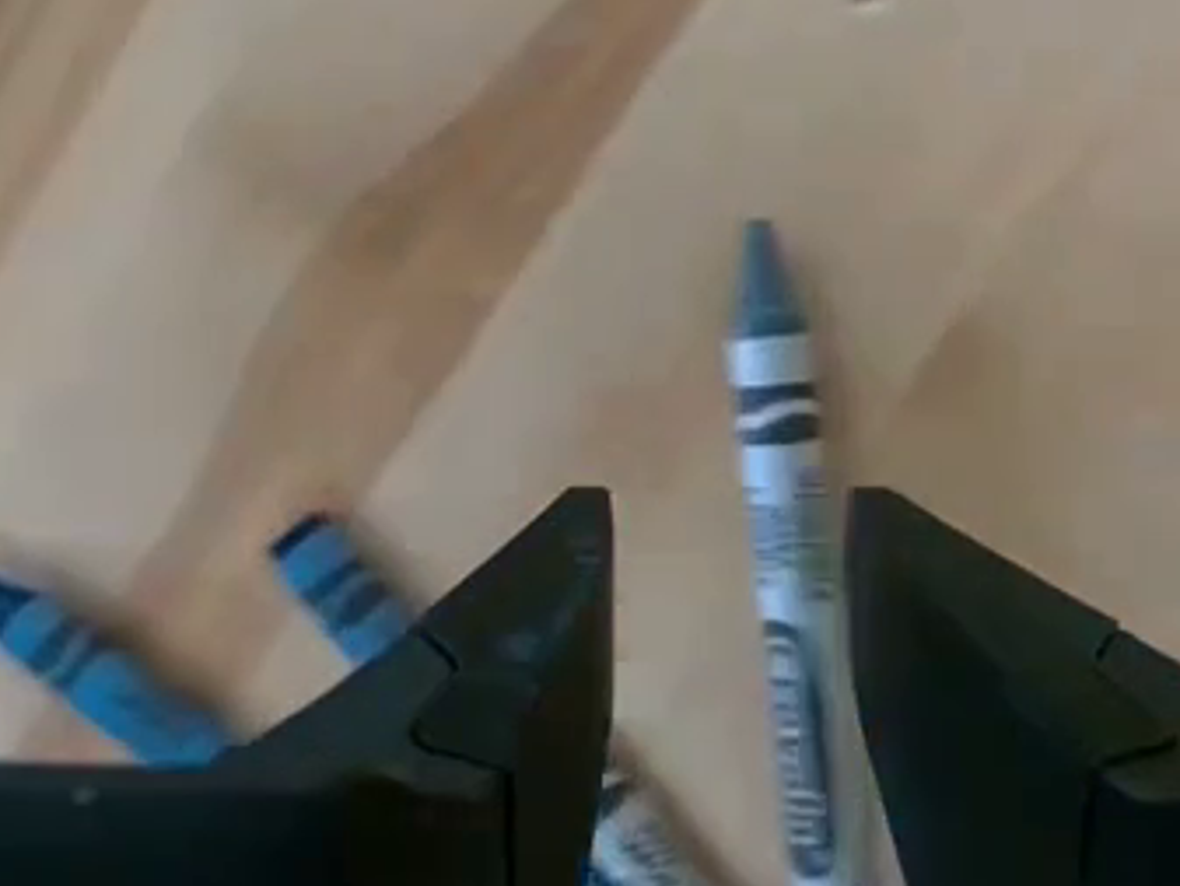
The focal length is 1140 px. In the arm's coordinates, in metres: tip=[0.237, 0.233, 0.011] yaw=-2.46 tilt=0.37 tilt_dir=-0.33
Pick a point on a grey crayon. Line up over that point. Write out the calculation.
Grey crayon: pixel (779, 551)
Where the gripper would land: (758, 520)
Offset right in the image ≈ 0.002 m
Offset up in the image ≈ -0.003 m
Image right, in the arm's axes = (cos(yaw), sin(yaw)) = (cos(-2.46), sin(-2.46)) = (-0.777, -0.630)
Image up, in the arm's axes = (-sin(yaw), cos(yaw)) = (0.630, -0.777)
Move = offset right × image right + offset up × image up = 0.002 × (-0.777, -0.630) + (-0.003) × (0.630, -0.777) = (-0.003, 0.001) m
Goal = tip + move = (0.237, 0.233) + (-0.003, 0.001) = (0.234, 0.234) m
Distance to move = √((-0.003)² + 0.001²) = 0.003 m
Already lined up (within 0.02 m)? 0.003 < 0.02, so yes
